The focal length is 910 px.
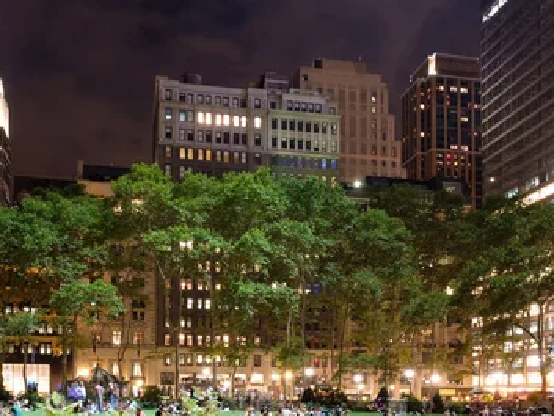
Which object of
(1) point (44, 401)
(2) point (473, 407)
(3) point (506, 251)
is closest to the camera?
(1) point (44, 401)

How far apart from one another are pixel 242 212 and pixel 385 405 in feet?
55.9

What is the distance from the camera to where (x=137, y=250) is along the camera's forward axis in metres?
66.1

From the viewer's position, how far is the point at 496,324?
6135cm

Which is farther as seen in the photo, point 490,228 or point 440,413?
point 490,228

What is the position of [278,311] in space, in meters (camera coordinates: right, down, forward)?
(0.11, 6.78, 59.86)

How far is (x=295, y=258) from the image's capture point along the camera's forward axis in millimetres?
63019

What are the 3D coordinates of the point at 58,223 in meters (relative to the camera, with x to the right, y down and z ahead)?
(-14.89, 1.06, 62.69)

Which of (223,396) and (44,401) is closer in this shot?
(44,401)

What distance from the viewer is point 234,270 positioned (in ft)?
204

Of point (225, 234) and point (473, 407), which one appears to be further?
point (225, 234)

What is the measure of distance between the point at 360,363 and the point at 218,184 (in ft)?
52.5

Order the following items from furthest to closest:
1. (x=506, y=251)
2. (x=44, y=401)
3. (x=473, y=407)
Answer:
1. (x=506, y=251)
2. (x=473, y=407)
3. (x=44, y=401)

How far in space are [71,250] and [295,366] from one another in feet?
57.2

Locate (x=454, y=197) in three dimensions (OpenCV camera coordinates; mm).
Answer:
(14617, -901, 74618)

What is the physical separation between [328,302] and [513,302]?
1727 cm

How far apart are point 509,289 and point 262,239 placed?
635 inches

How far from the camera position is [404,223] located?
2837 inches

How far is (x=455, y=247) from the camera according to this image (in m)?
73.3

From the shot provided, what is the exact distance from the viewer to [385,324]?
218 feet

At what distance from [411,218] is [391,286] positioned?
10678mm

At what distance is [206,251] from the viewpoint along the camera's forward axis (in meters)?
61.1

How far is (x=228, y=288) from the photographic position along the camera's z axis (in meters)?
60.5
